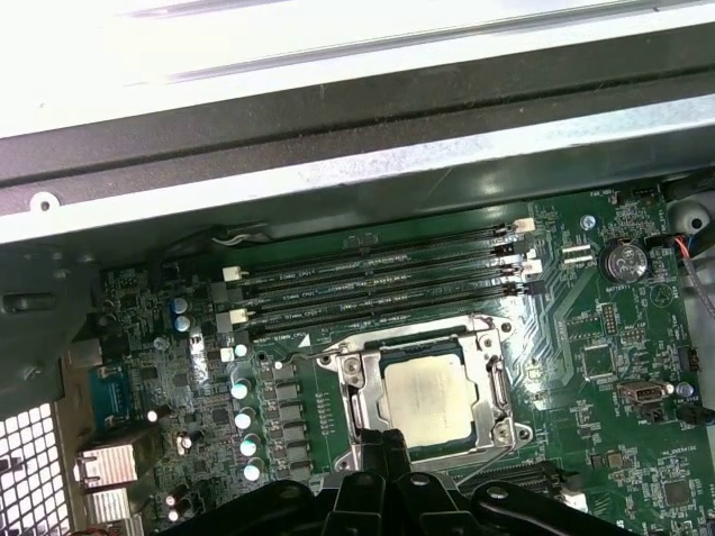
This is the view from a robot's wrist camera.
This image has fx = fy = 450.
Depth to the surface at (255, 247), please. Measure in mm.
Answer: Roughly 226 millimeters from the viewpoint.
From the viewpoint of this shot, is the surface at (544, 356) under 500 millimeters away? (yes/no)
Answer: Yes
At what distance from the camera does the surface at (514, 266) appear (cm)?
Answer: About 22.3 centimeters.
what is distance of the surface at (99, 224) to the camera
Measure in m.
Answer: It's 0.080 meters away.
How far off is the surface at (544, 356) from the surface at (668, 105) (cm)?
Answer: Somewhere around 17.0 centimeters.
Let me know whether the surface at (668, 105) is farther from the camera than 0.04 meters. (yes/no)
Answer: Yes
